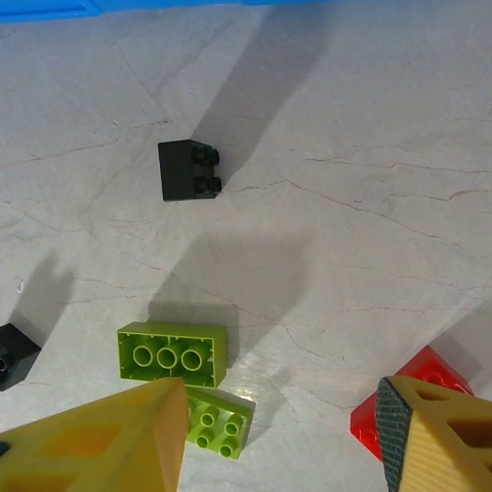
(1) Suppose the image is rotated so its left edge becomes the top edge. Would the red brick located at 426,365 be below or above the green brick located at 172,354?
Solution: Below.
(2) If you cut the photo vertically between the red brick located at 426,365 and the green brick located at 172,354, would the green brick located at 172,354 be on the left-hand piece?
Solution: Yes.
